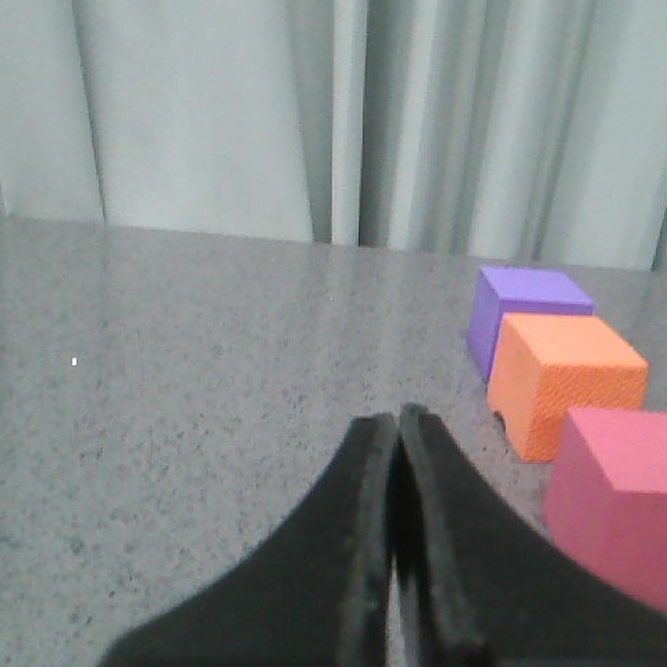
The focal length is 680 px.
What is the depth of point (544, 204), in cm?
71.8
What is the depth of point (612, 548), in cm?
25.6
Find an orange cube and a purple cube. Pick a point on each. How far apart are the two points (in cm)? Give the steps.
Orange cube: pixel (557, 361), depth ≈ 34.2 cm
Purple cube: pixel (506, 288), depth ≈ 43.8 cm
Offset in the image plane ≈ 4.0 cm
Depth offset = 43.8 - 34.2 = 9.6 cm
Straight-line distance = √(offset in the image plane² + depth offset²) = √(4.0² + 9.6²) = 10.4 cm
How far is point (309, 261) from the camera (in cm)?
61.9
